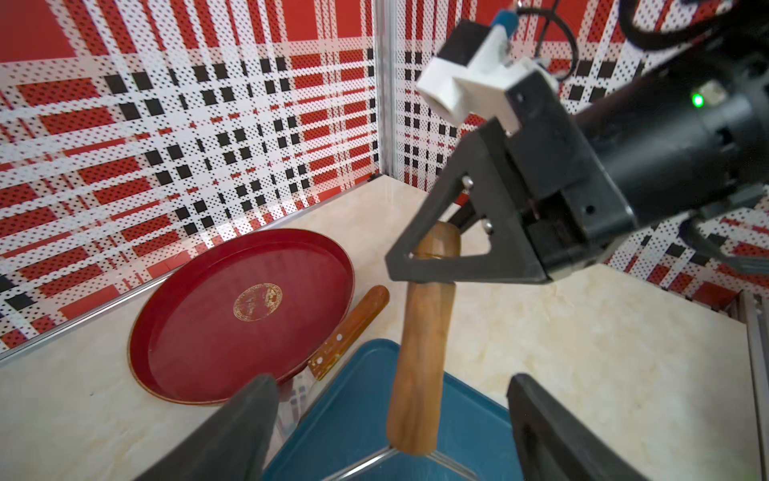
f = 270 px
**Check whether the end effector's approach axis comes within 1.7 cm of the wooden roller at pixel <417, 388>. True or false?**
false

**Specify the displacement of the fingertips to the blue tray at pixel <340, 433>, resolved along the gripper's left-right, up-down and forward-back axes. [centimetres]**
5.0 cm to the left / 21.0 cm down / 10.3 cm forward

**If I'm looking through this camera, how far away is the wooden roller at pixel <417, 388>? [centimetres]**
13.7 cm

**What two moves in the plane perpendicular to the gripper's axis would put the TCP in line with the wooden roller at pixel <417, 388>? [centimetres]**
1.5 cm to the right / 3.7 cm down

